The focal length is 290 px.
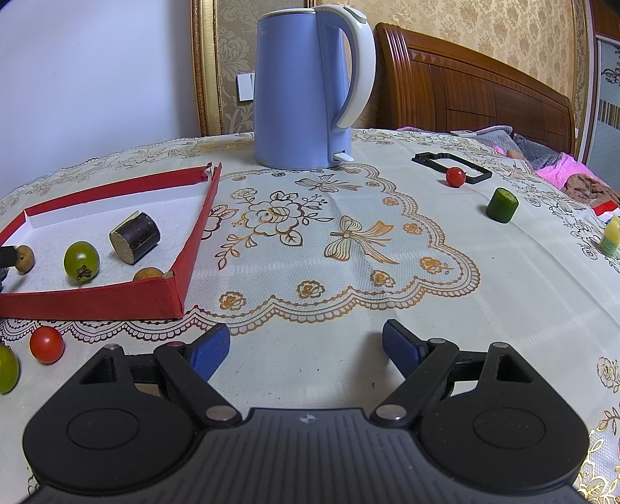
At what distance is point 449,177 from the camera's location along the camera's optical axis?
335mm

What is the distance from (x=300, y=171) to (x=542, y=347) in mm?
337

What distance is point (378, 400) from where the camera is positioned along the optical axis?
12.5 centimetres

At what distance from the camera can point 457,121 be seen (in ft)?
3.15

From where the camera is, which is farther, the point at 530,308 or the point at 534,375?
the point at 530,308

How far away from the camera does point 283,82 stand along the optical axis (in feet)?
1.04

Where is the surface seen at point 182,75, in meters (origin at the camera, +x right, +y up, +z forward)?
(-0.396, 0.589, 0.736)

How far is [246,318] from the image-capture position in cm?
17.1

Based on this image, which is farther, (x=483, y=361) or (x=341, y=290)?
(x=341, y=290)

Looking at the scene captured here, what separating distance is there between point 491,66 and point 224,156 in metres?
1.34

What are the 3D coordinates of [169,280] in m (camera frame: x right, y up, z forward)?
(-0.078, -0.012, 0.153)

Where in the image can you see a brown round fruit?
[23, 259]

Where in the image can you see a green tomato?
[6,368]

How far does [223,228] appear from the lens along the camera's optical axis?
0.842 ft

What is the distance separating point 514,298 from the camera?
174 mm

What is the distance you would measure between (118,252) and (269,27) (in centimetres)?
32.1

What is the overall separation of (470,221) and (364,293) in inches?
6.51

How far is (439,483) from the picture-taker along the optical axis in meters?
0.03

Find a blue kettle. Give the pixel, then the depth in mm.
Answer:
(310, 85), 317 mm

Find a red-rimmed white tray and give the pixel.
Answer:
(116,298)
